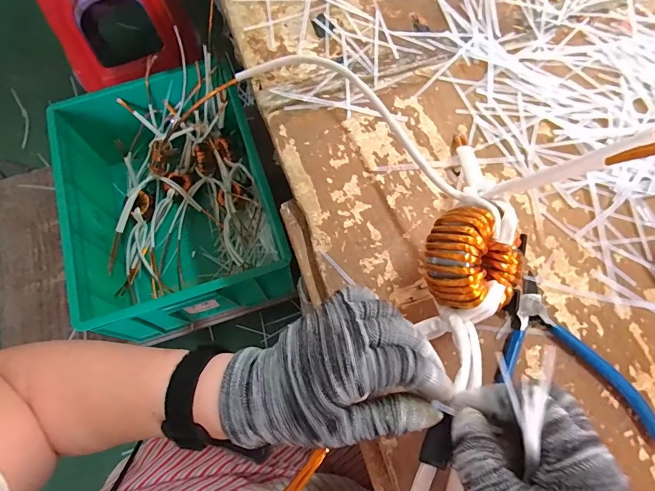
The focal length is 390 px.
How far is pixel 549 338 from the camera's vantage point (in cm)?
32.9

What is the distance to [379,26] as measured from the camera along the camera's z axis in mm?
439

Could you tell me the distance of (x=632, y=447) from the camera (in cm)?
30.2

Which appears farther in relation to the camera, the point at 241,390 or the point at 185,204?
the point at 185,204

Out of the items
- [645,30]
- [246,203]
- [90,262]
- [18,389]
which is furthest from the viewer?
[246,203]

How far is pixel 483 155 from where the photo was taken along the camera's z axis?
391mm

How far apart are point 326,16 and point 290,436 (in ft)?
1.40

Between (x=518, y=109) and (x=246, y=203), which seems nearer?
(x=518, y=109)

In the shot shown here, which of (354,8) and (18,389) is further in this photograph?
(354,8)

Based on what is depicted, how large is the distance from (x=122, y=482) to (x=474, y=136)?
486mm

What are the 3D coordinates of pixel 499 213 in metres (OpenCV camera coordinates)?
(0.120, -0.022, 0.285)

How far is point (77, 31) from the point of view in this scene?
100.7cm

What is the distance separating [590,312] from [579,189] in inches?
4.45

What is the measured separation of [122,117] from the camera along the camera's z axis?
95.5 cm

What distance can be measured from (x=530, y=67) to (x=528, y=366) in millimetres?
303

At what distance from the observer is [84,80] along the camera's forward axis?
3.795ft

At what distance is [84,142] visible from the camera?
0.90 m

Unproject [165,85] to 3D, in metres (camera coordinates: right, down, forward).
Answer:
(-0.382, -0.371, 0.905)

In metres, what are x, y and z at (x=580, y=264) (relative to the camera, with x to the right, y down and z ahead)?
(0.219, 0.017, 0.354)

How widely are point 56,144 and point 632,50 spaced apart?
3.221 feet

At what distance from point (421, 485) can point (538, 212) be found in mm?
257

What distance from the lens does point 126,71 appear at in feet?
3.88

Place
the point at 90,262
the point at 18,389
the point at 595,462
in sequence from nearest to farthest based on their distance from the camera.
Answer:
1. the point at 595,462
2. the point at 18,389
3. the point at 90,262
